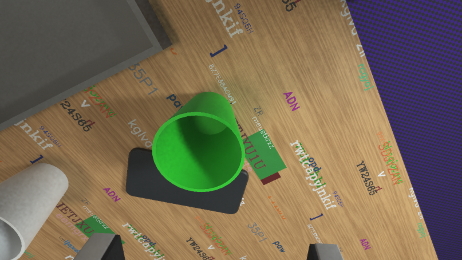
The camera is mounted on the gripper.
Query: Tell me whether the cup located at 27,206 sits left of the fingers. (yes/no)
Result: Yes
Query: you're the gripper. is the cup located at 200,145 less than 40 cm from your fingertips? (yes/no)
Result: Yes
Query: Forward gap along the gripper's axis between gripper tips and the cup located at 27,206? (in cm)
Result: Looks like 12.8 cm.
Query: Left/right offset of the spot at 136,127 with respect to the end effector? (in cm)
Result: It comes to 12.2 cm to the left.
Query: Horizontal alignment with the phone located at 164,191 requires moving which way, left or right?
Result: Should be left.
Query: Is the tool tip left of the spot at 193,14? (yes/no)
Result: No
